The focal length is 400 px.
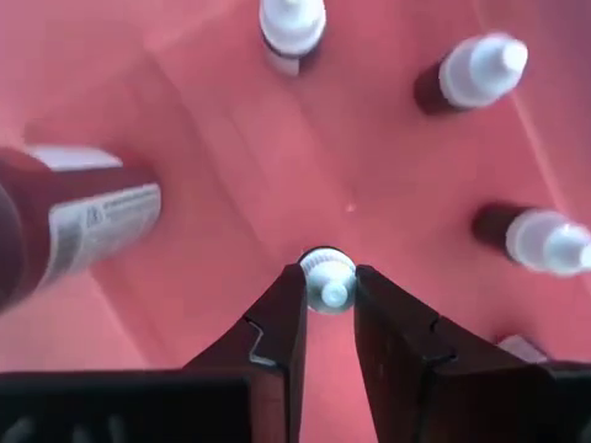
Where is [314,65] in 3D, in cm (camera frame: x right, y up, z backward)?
(0.7, 5.5, -14.0)

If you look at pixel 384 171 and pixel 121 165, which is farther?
pixel 384 171

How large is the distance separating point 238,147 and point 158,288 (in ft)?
0.204

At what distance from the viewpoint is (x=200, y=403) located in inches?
1.41

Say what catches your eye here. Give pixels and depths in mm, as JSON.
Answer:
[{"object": "small white-capped dropper bottle", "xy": [326, 277], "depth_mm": 102}, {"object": "pink rectangular plastic tray", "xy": [214, 147], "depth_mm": 145}]

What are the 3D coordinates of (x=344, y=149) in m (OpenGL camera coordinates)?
(0.018, 0.026, -0.145)

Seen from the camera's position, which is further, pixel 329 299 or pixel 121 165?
pixel 121 165

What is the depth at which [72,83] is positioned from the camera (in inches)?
5.59

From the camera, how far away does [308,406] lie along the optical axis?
16.2cm

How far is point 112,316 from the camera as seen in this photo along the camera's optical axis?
15.6 centimetres

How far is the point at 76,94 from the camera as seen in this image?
0.142 metres

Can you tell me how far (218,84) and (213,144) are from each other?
0.021m

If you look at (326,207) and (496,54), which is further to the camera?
(326,207)

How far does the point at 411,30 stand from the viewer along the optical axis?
13.8cm

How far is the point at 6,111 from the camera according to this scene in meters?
0.144

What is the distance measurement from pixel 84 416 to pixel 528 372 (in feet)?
0.142

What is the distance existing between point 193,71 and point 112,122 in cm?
3.5

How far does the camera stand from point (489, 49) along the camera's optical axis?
9.7 centimetres
